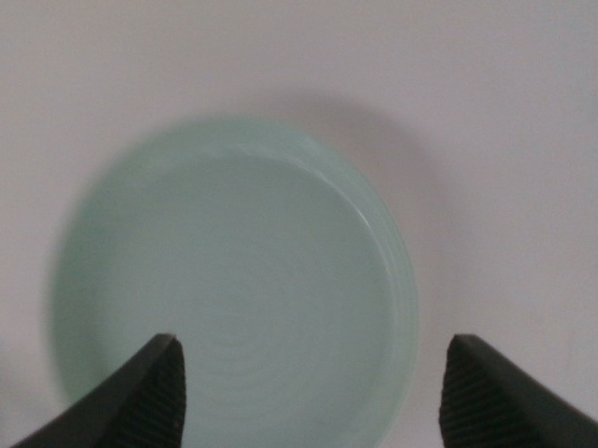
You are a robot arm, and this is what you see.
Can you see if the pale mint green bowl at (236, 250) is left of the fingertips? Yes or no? Yes
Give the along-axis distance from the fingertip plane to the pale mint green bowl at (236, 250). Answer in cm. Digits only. 15.6
